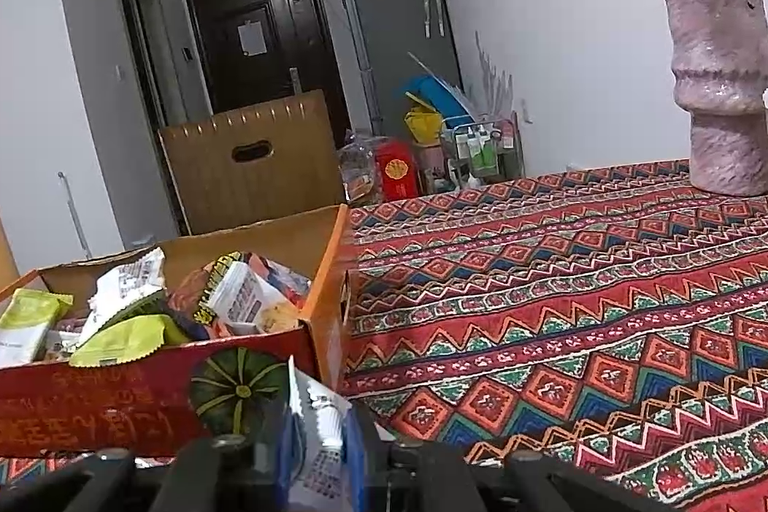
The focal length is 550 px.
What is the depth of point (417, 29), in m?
2.769
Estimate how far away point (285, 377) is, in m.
0.253
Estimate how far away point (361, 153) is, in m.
1.920
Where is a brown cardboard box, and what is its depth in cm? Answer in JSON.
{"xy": [262, 162], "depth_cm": 122.8}
